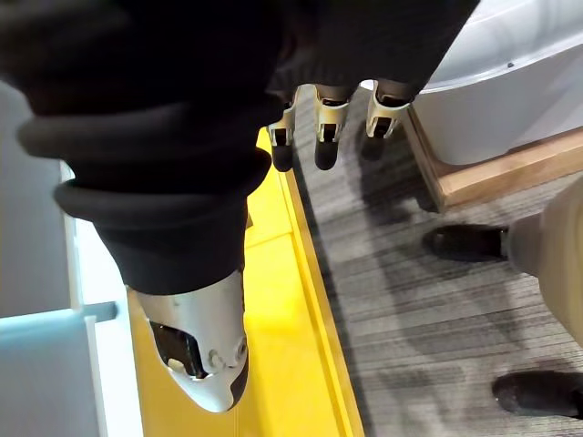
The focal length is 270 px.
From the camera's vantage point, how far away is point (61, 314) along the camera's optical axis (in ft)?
2.610

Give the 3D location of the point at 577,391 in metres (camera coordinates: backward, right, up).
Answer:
(-0.431, 0.475, -0.265)

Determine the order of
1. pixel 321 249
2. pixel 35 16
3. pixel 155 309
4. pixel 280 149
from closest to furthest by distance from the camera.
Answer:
pixel 35 16
pixel 155 309
pixel 280 149
pixel 321 249

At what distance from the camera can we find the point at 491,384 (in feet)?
1.597

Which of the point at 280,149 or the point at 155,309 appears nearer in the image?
the point at 155,309

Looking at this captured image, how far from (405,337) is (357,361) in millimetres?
115

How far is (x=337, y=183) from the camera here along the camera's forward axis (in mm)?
652

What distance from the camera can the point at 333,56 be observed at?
70 mm

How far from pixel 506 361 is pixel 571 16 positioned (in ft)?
1.734

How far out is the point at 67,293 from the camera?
2.729 ft

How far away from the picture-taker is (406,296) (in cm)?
56.1

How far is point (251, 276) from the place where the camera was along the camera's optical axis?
47.2 centimetres

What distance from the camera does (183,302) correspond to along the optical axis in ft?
0.198

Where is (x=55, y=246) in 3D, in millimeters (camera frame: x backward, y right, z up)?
(-845, -696, -58)

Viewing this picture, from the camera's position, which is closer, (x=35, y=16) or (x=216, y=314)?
(x=35, y=16)

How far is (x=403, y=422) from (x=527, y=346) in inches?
10.46

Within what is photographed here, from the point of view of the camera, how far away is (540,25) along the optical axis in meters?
0.171

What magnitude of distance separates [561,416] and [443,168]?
0.456m

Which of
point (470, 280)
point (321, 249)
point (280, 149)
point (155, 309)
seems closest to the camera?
point (155, 309)

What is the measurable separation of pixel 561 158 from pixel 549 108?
0.567ft

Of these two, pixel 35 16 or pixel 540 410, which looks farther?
pixel 540 410

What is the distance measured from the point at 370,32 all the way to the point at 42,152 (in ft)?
0.234

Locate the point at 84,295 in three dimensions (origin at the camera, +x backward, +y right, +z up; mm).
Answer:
(-830, -596, -204)
